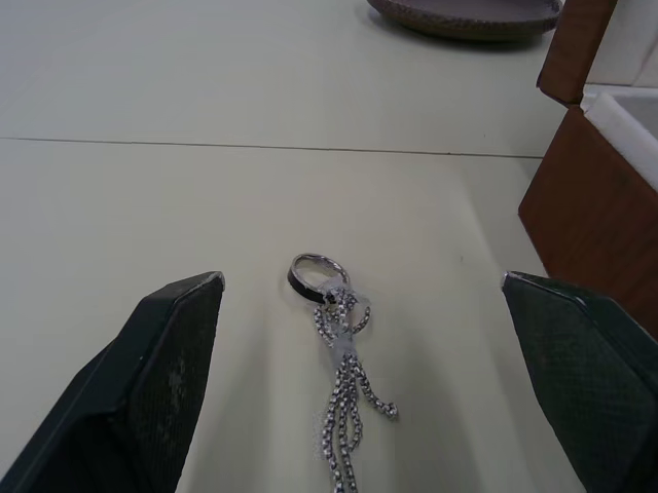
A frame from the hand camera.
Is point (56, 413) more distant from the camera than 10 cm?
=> no
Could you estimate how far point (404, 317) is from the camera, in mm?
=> 147 mm
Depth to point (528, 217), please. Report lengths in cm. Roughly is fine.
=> 18 cm
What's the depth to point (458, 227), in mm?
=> 186 mm
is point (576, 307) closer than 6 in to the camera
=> yes
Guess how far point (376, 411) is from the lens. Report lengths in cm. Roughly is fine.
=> 12 cm
